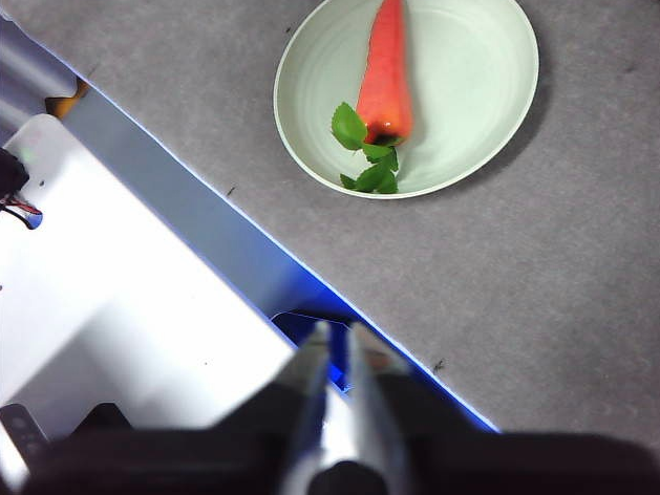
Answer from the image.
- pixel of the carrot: column 386, row 71
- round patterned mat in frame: 0
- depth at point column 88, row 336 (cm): 41
